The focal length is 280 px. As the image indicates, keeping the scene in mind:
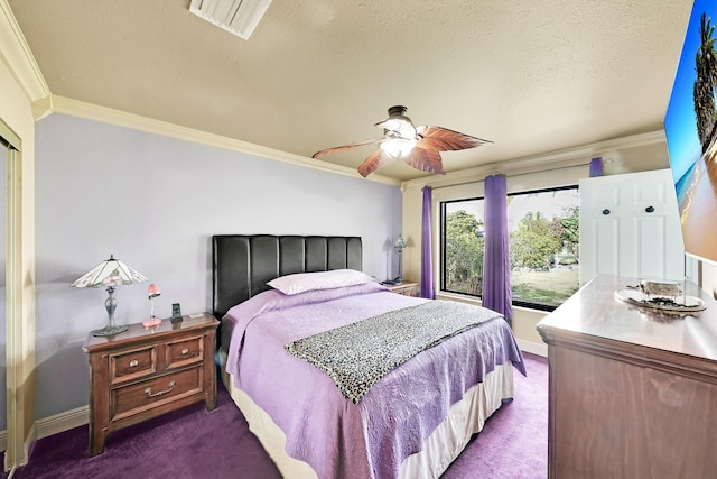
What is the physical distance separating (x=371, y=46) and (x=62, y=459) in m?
3.14

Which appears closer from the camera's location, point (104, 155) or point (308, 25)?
point (308, 25)

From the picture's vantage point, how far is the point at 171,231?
2.52m

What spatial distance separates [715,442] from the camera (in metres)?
0.61

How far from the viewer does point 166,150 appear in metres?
2.50

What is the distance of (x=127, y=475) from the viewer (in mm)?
1657

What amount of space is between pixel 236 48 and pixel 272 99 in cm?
53

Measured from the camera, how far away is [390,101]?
6.75 ft

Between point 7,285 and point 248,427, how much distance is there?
1.76m

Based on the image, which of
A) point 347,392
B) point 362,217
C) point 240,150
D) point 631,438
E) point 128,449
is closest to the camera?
point 631,438

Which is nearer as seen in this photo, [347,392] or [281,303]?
[347,392]

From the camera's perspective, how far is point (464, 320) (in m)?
2.17

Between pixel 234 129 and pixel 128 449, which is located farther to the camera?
pixel 234 129

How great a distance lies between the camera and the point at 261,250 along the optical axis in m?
2.97

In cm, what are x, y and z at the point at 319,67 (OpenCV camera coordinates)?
(-23, -104, 168)

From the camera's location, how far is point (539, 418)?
2.17m

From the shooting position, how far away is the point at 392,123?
64.2 inches

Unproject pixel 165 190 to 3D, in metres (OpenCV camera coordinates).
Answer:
(-1.74, -0.44, 2.50)

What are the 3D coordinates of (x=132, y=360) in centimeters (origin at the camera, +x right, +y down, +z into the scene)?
(-159, 85, 195)

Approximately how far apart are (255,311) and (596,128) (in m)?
3.44

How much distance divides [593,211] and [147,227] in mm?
4166

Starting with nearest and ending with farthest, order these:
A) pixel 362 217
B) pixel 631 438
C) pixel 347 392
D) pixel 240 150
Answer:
1. pixel 631 438
2. pixel 347 392
3. pixel 240 150
4. pixel 362 217

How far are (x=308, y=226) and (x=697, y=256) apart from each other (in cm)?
313
